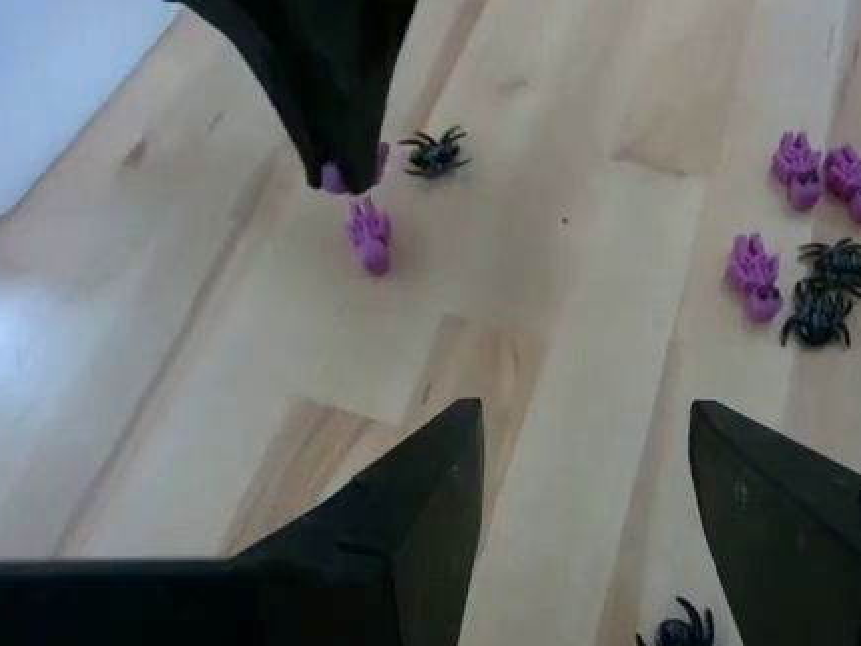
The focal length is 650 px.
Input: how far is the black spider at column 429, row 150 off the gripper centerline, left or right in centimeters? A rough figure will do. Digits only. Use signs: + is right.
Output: -6
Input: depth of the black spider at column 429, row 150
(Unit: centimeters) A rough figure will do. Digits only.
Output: 29
